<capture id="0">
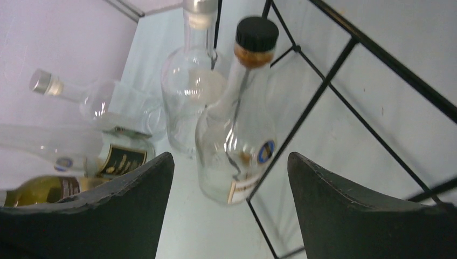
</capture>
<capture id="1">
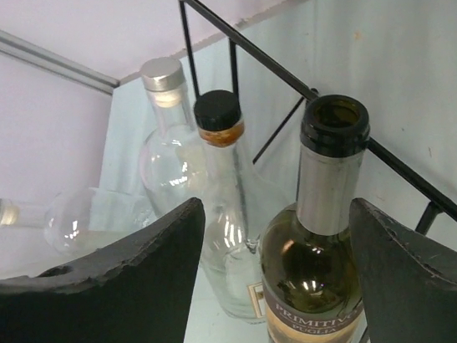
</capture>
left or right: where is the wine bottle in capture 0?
left
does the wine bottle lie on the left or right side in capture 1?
right
